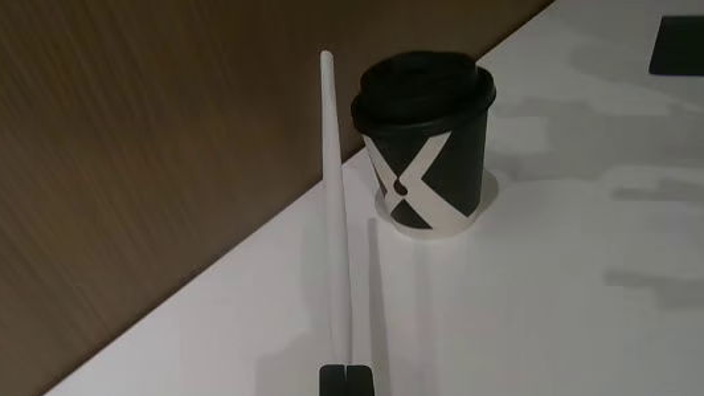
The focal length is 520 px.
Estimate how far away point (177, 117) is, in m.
0.357
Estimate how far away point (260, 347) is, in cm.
33.0
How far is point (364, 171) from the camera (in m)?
0.464
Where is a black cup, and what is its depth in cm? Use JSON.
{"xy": [420, 109], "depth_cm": 30.2}
